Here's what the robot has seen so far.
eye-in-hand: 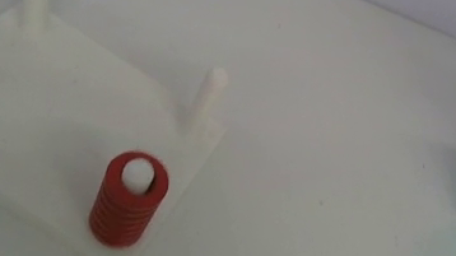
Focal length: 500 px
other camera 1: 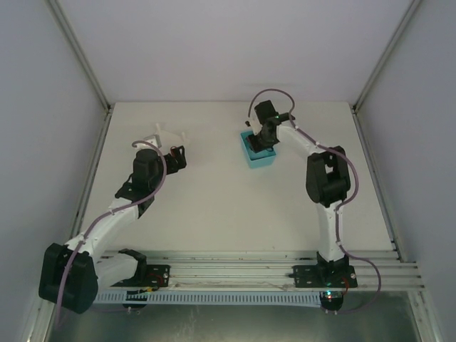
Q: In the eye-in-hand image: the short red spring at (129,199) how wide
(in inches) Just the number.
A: 1.1
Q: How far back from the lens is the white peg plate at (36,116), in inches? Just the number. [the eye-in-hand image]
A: 11.3
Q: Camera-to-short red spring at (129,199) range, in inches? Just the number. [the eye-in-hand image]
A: 8.9
